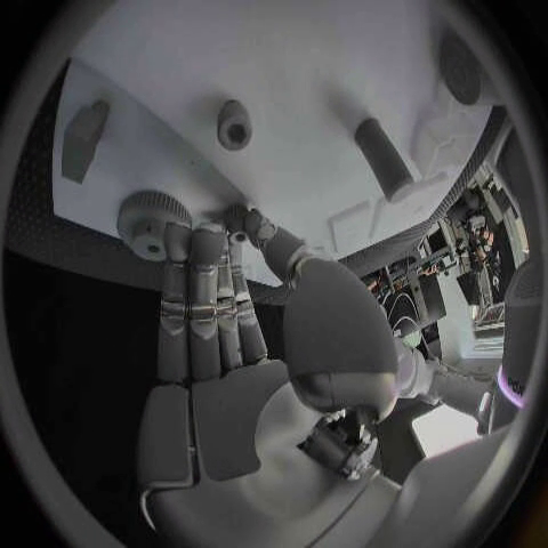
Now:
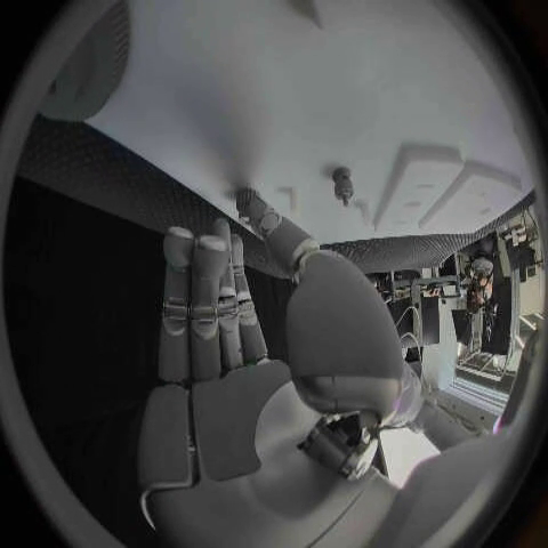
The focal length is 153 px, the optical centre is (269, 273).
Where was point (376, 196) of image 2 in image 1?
[327, 240]
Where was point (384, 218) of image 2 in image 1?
[340, 248]
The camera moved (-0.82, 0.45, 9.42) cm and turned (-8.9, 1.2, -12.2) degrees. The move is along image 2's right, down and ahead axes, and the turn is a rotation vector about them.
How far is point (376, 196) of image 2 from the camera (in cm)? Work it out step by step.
Same point in image 1: (327, 240)
Lens distortion: too large to triangulate
Depth by eye: about 11.6 cm
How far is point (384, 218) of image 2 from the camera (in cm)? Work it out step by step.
Same point in image 1: (340, 248)
Lens distortion: too large to triangulate
Depth by eye: about 14.1 cm
